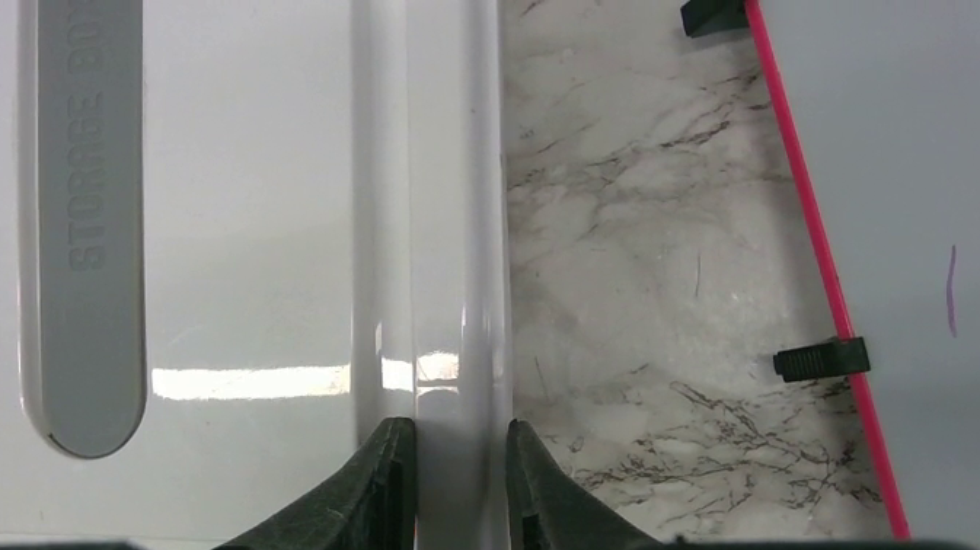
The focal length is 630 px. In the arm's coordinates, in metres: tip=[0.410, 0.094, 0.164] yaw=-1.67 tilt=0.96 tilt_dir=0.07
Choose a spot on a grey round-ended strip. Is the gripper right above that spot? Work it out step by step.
Grey round-ended strip: pixel (88, 35)
Going straight down, the gripper lands at: (461, 433)
Error right in the image ≈ -0.099 m
Error up in the image ≈ 0.105 m
Image right, in the arm's axes = (cos(yaw), sin(yaw)) = (cos(-1.67), sin(-1.67)) = (-0.099, -0.995)
Image up, in the arm's axes = (-sin(yaw), cos(yaw)) = (0.995, -0.099)
Move = error right × image right + error up × image up = -0.099 × (-0.099, -0.995) + 0.105 × (0.995, -0.099) = (0.114, 0.088) m
Goal = tip + move = (0.410, 0.094) + (0.114, 0.088) = (0.524, 0.182) m
Length of the move = √(0.114² + 0.088²) = 0.144 m
Lined up (within 0.02 m)? 0.144 ≥ 0.02, so no
